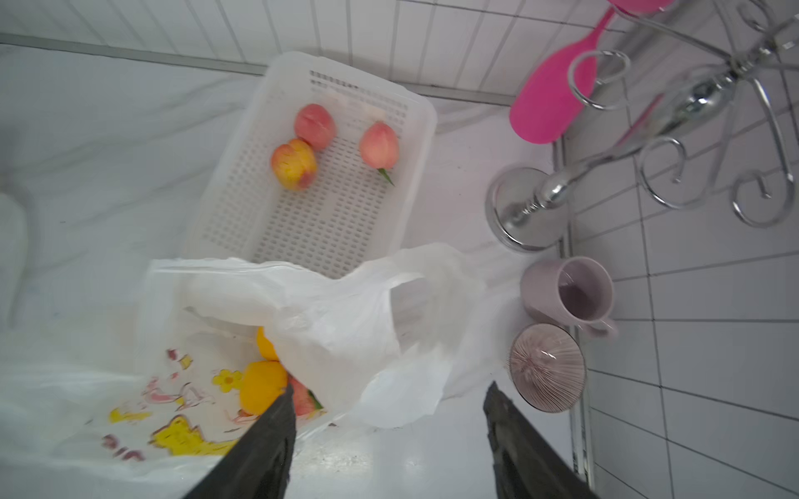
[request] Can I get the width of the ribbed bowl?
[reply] 10.6 centimeters
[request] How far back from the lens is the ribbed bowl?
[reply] 42.4 centimeters
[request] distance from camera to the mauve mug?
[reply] 43.6 centimeters
